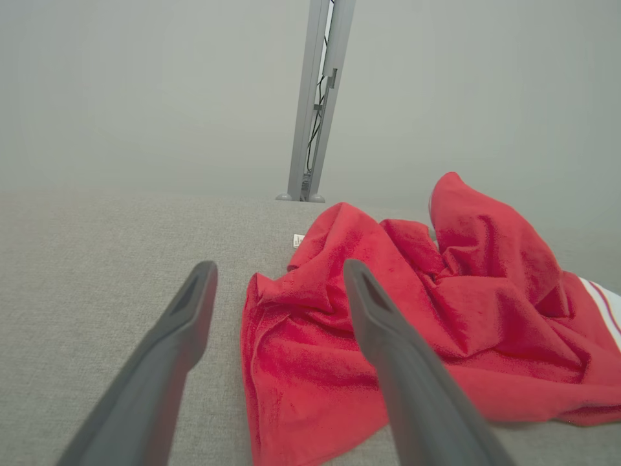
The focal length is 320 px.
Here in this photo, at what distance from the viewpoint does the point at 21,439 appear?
0.15m

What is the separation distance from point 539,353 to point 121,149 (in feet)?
2.33

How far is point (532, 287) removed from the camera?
241mm

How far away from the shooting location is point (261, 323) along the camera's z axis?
0.701 feet

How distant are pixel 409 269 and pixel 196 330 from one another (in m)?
0.20

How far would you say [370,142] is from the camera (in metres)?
0.68

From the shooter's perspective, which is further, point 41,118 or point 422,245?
point 41,118

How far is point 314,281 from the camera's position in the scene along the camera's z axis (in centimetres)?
21.5

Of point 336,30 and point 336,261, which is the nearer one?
point 336,261

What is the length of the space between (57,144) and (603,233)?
3.141 ft

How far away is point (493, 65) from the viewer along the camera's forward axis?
2.027 ft

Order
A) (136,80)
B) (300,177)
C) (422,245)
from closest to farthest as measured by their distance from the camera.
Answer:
1. (422,245)
2. (136,80)
3. (300,177)

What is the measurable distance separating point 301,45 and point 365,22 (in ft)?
0.39

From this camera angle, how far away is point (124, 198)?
1.207 ft

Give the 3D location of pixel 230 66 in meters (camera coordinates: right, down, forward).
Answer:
(-0.145, -0.299, 0.556)

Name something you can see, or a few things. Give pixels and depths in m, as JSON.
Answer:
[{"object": "garment", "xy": [437, 332], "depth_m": 0.219}]

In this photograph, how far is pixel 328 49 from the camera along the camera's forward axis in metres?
0.57

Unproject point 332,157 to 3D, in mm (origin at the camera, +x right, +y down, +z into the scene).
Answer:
(45, -162, 695)
